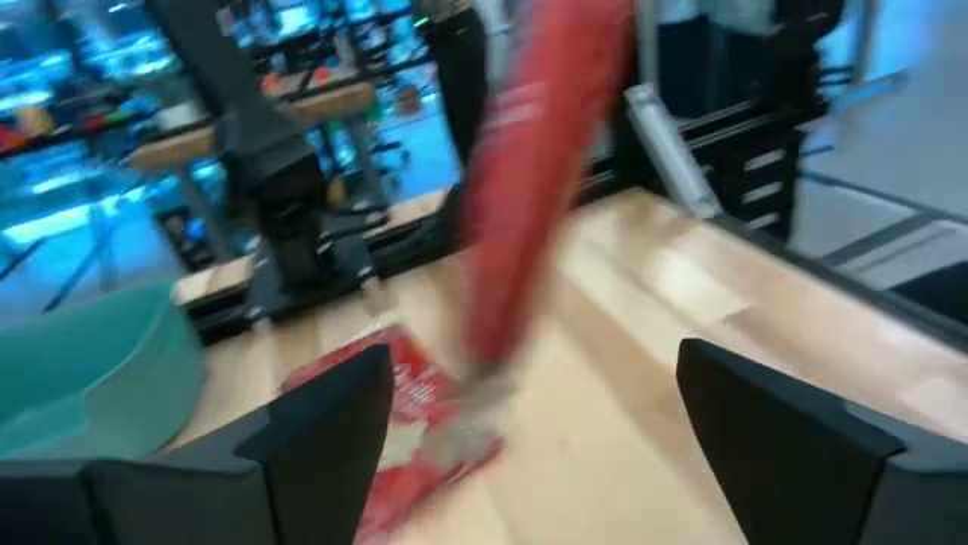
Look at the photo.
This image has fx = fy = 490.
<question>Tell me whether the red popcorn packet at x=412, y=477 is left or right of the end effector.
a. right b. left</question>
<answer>b. left</answer>
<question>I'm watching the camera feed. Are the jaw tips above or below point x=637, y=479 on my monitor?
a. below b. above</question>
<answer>b. above</answer>
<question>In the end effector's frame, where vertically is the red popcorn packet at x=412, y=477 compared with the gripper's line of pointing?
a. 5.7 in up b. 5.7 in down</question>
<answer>b. 5.7 in down</answer>
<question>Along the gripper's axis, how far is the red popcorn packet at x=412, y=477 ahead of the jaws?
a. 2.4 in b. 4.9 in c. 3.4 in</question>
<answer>b. 4.9 in</answer>
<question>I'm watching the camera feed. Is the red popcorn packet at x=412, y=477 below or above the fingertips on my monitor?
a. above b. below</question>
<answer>b. below</answer>
